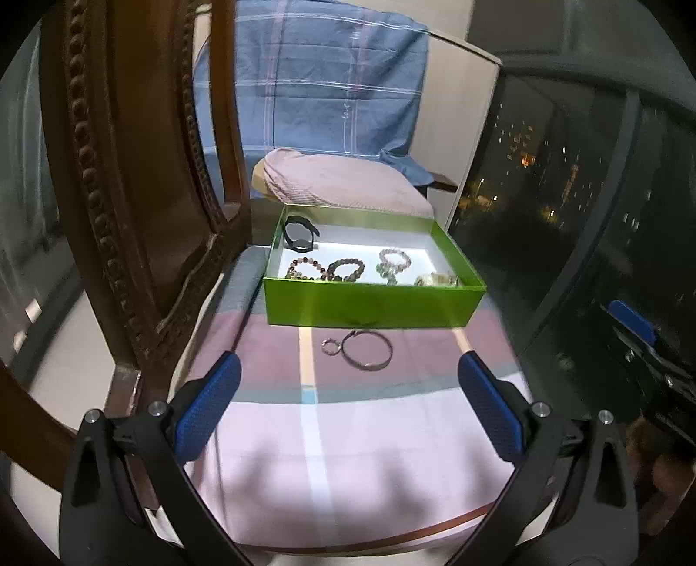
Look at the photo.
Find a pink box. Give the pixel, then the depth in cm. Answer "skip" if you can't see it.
skip
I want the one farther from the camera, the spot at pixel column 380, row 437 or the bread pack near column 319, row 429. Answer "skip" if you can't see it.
skip
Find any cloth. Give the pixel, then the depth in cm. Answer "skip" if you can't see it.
column 348, row 435, 21.8 centimeters
